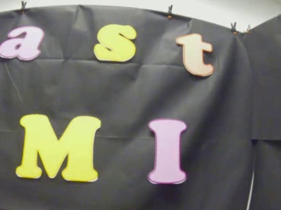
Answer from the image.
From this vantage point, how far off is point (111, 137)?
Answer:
The camera is 0.805 m from point (111, 137).
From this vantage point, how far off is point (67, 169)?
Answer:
The camera is 0.732 m from point (67, 169).
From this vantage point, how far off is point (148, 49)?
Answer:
The camera is 0.977 m from point (148, 49).
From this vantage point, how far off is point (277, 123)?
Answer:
The camera is 0.761 m from point (277, 123).
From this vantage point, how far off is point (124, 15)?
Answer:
The camera is 1.023 m from point (124, 15).
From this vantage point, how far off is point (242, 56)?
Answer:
The camera is 1.058 m from point (242, 56).
